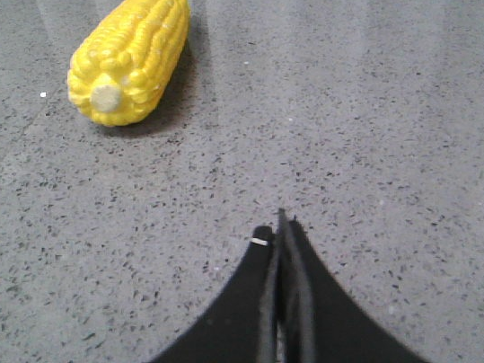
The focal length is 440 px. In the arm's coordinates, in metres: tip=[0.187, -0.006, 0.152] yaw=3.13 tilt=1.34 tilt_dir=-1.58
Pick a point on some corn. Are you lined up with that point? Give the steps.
Corn: at (130, 52)
Going straight down, the gripper lands at: (290, 353)
Gap right in the picture ≈ -0.074 m
Gap up in the picture ≈ 0.129 m
Picture right, in the arm's axes = (cos(yaw), sin(yaw)) = (cos(3.13), sin(3.13)) = (-1.000, 0.012)
Picture up, in the arm's axes = (-sin(yaw), cos(yaw)) = (-0.012, -1.000)
Move = gap right * picture right + gap up * picture up = -0.074 * (-1.000, 0.012) + 0.129 * (-0.012, -1.000) = (0.072, -0.130) m
Goal = tip + move = (0.187, -0.006) + (0.072, -0.130) = (0.259, -0.136) m
Length of the move = sqrt(0.072^2 + (-0.130)^2) = 0.149 m
Lined up (within 0.02 m)? 0.149 >= 0.02, so no
